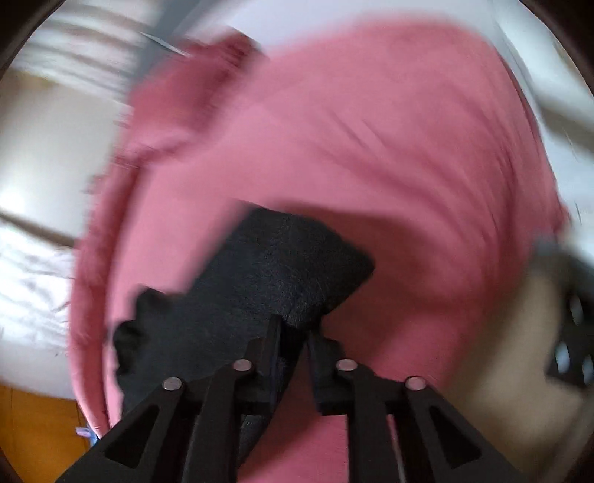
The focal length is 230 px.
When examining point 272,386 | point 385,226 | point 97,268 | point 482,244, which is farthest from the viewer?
point 97,268

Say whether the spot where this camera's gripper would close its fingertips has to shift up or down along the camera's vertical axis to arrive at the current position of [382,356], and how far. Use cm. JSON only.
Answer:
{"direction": "down", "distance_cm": 3.4}

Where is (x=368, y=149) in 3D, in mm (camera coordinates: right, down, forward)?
(74, -109, 194)

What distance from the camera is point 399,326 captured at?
0.149m

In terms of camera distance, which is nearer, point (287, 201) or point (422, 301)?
point (422, 301)

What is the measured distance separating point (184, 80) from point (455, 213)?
742 millimetres

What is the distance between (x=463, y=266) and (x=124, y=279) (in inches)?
30.93

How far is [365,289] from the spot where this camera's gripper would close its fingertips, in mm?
72

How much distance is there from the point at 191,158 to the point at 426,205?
0.520 metres

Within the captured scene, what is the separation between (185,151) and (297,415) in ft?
2.135

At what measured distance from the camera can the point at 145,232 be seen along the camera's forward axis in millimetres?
541

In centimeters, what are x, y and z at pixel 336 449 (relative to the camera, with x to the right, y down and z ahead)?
(3.8, 16.0, 14.4)

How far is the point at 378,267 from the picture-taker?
169 millimetres

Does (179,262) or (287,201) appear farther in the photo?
(179,262)

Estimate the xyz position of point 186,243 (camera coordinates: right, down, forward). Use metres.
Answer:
(-0.179, -0.032, 0.361)

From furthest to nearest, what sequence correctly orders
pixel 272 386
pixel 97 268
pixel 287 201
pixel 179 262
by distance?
pixel 97 268 → pixel 179 262 → pixel 287 201 → pixel 272 386

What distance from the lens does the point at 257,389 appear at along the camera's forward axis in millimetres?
72

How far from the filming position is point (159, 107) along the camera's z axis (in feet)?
1.706

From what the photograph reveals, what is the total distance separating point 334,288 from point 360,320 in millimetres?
52

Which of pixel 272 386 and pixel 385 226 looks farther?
pixel 385 226

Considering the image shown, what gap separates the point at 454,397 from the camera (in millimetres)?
109

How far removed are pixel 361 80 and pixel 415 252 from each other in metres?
0.241

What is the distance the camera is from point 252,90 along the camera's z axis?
40.3cm

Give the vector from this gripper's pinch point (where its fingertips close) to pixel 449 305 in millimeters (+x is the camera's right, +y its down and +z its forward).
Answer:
(109, -6, 2)

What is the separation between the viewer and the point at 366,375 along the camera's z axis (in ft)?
0.238

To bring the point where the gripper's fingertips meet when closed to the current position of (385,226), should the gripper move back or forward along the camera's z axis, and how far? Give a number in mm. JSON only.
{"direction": "forward", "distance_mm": 43}

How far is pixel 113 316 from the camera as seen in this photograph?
0.600 m
